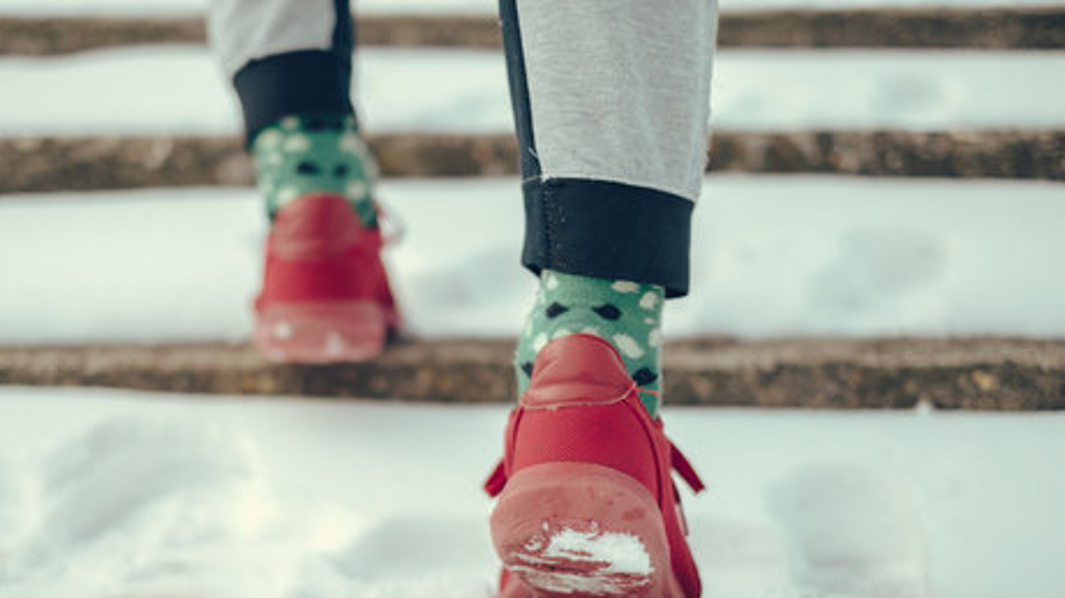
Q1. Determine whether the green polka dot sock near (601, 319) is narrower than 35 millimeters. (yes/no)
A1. no

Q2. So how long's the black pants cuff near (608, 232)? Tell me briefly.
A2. Probably 81 millimeters.

